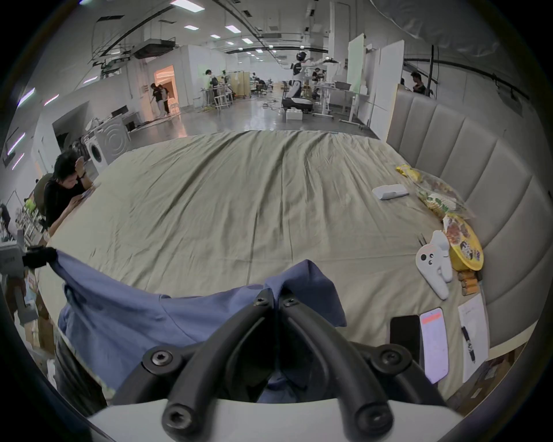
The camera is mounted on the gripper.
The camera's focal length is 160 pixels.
Prompt: the surface at column 266, row 275 or the surface at column 294, row 105 nearer to camera
Reply in plain English.
Response: It looks like the surface at column 266, row 275 is nearer.

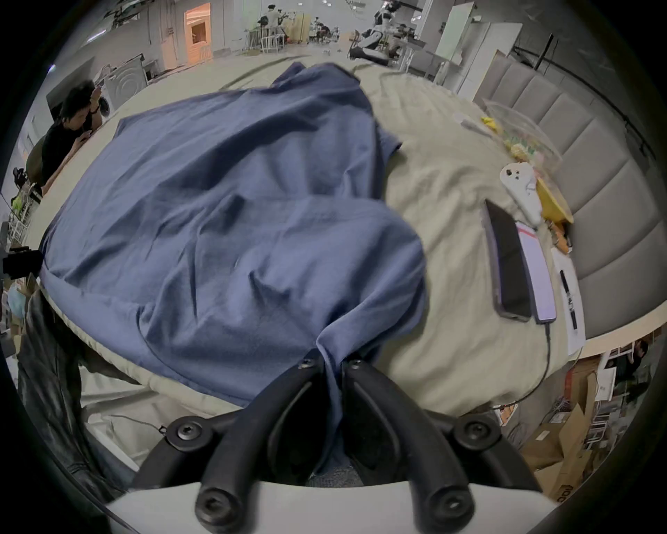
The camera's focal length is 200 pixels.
Prompt: the surface at column 379, row 126 or the surface at column 191, row 331 nearer to camera
Reply in plain English.
Response: It looks like the surface at column 191, row 331 is nearer.

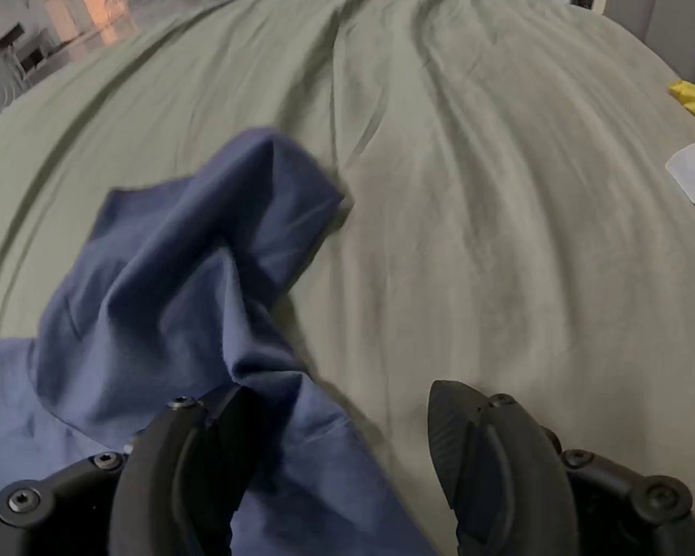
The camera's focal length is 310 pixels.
Prompt: the surface at column 556, row 160 or the surface at column 157, row 340 nearer to camera
Reply in plain English.
Response: It looks like the surface at column 157, row 340 is nearer.

